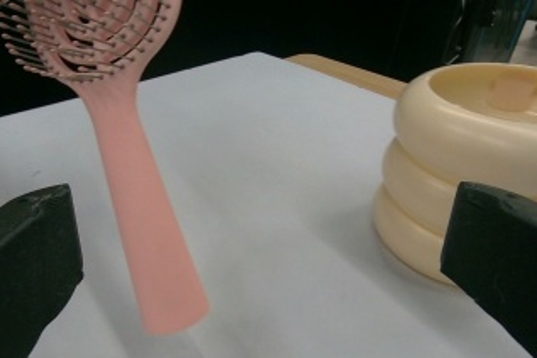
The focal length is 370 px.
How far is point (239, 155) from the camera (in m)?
0.336
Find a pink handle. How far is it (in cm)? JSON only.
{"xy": [171, 297], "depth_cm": 15.4}
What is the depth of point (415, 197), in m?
0.195
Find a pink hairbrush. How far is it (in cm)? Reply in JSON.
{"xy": [87, 43], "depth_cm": 14.3}
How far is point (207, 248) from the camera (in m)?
0.245
